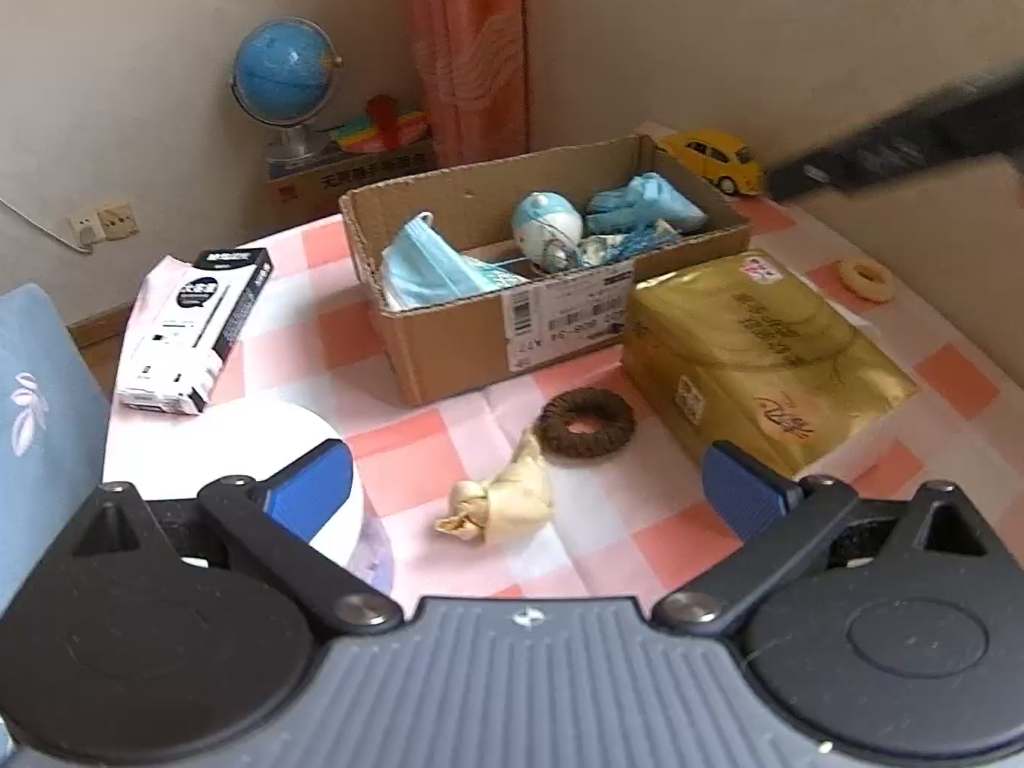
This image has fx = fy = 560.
(1) In a list sorted by increasing x-coordinate, would an object exactly at the image centre come before or after the gold tissue pack?
Solution: Before.
(2) Which would you need a bigger bag to carry, the brown scrunchie or the gold tissue pack?
Solution: The gold tissue pack.
(3) Seen through the front of a slide of this image, which side holds the gold tissue pack, right or left?
Solution: Right.
(4) If you resized a life-size image of the gold tissue pack to match the actual dimensions of the brown scrunchie, would you be enlarging it?
Solution: No.
